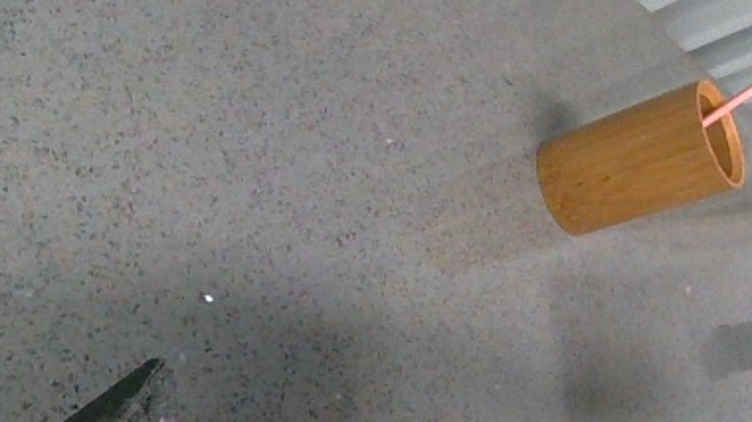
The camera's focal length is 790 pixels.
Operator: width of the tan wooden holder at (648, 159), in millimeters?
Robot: 72 millimeters wide.
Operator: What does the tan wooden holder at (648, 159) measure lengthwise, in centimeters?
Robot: I'd say 14 centimeters.
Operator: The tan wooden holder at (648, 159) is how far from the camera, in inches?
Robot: Maybe 21 inches.
